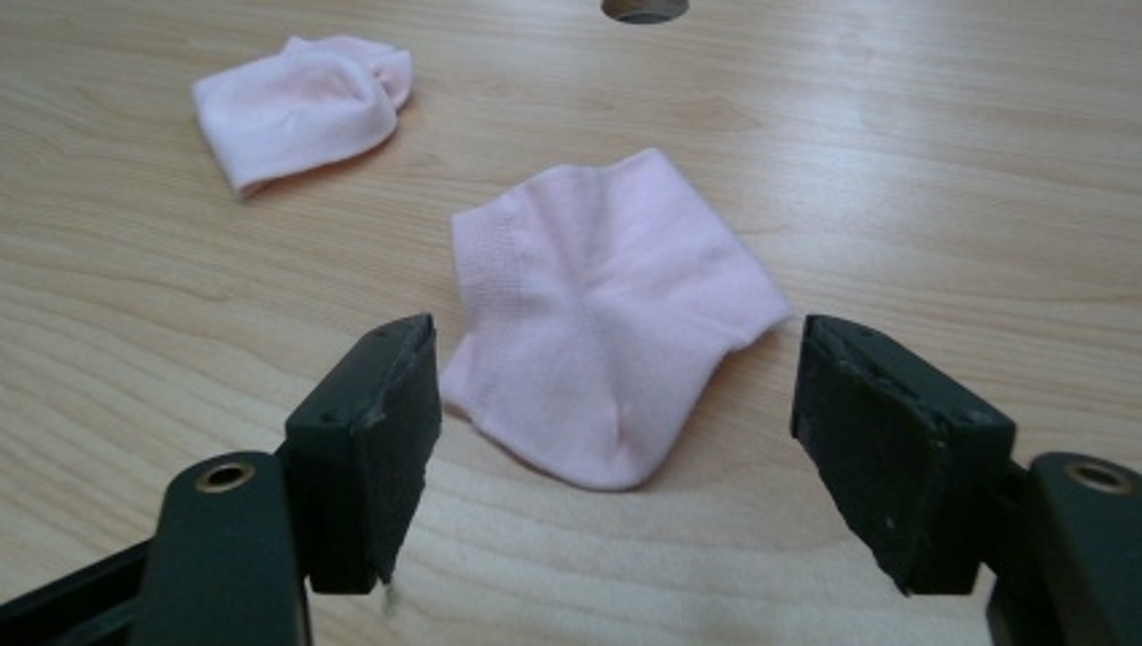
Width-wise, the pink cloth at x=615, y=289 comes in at 9cm.
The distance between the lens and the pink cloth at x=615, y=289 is 17cm.
